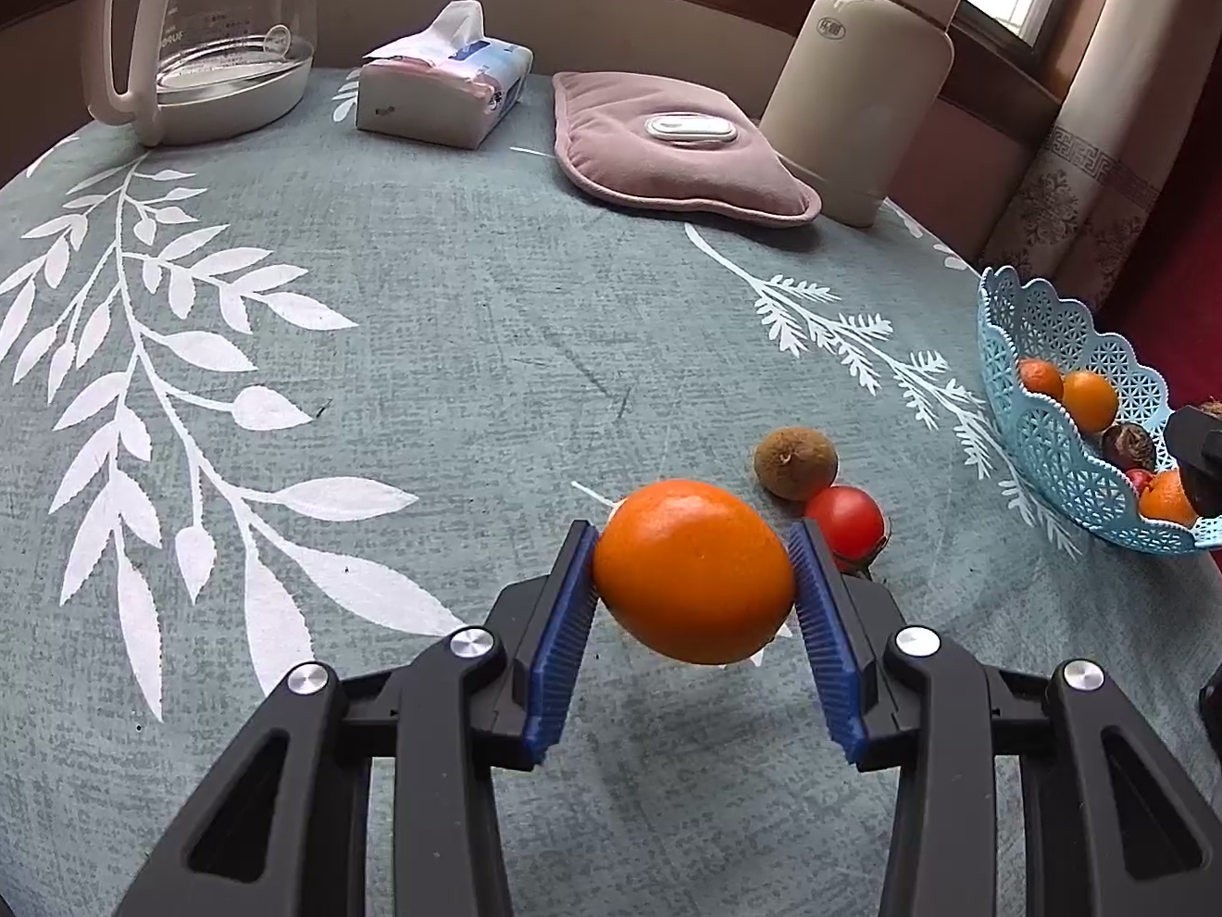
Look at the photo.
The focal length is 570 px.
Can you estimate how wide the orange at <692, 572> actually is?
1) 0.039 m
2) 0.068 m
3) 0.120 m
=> 1)
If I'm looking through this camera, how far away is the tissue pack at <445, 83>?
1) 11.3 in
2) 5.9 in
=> 1)
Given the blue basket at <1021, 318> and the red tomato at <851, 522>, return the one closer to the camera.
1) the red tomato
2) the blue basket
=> 1)
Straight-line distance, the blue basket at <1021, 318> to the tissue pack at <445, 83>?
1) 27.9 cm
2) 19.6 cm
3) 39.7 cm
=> 3)
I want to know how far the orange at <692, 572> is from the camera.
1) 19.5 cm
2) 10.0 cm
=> 2)
